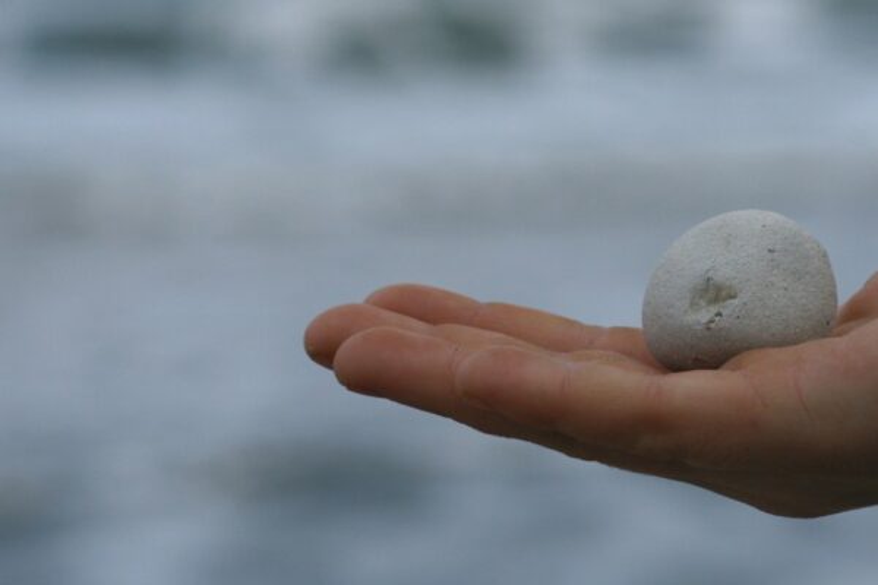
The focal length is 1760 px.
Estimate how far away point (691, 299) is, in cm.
43.9
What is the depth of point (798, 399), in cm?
38.0
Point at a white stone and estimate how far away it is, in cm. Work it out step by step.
Position in the image: (738, 290)
Edges: (643, 323), (828, 259)
Size in pixels = √((828 − 643)² + (323 − 259)²) = 196 px
True size ≈ 4.9 cm
Distance = focal length × true size ÷ size in pixels = 1760 × 4.9 ÷ 196 = 44.0 cm
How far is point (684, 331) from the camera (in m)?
0.436
